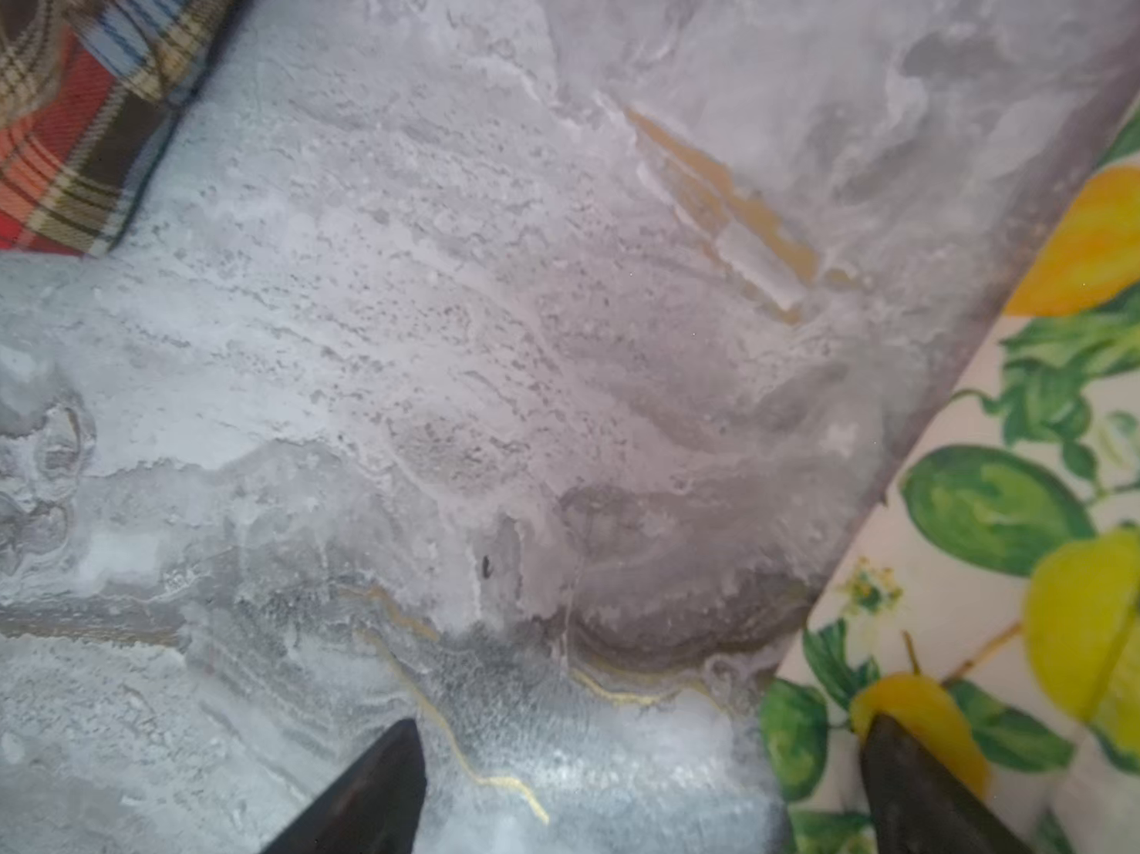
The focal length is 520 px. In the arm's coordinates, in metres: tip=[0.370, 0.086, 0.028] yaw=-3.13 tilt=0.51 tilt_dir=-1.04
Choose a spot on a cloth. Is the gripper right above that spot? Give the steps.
Cloth: pixel (41, 91)
Spot straight below the gripper: (652, 705)
Gap right in the image ≈ -0.142 m
Gap up in the image ≈ 0.131 m
Image right, in the arm's axes = (cos(yaw), sin(yaw)) = (cos(-3.13), sin(-3.13)) = (-1.000, -0.012)
Image up, in the arm's axes = (-sin(yaw), cos(yaw)) = (0.012, -1.000)
Move = gap right × image right + gap up × image up = -0.142 × (-1.000, -0.012) + 0.131 × (0.012, -1.000) = (0.144, -0.129) m
New position = tip + move = (0.370, 0.086) + (0.144, -0.129) = (0.514, -0.043) m
Distance to move = √(0.144² + (-0.129)²) = 0.193 m
Lined up (within 0.02 m)? 0.193 ≥ 0.02, so no
